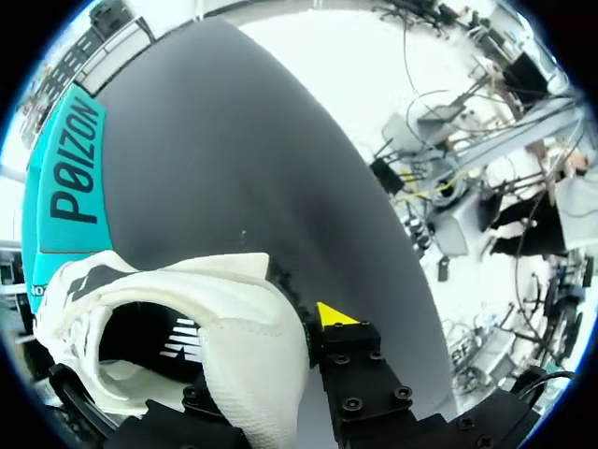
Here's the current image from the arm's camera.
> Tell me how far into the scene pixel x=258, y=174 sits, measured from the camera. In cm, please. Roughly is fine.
It's about 23 cm away.
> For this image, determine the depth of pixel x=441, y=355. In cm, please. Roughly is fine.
Close to 22 cm.
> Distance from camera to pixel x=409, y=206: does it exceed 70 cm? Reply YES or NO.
YES
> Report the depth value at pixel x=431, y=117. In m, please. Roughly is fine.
About 0.64 m.
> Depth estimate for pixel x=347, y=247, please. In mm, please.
The depth is 227 mm.
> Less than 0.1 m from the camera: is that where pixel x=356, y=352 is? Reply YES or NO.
YES
